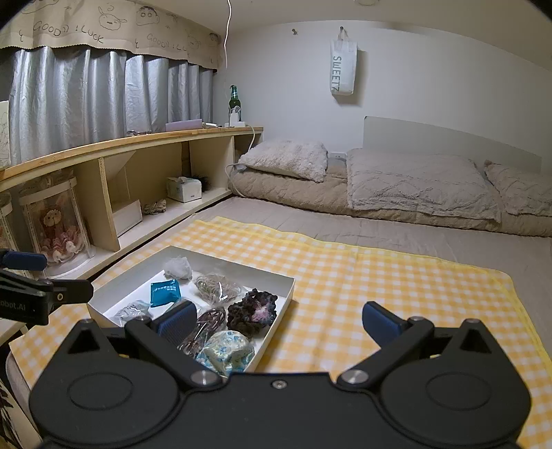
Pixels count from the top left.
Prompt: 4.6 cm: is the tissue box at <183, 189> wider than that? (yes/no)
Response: Yes

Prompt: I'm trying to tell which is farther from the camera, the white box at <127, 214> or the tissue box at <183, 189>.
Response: The tissue box

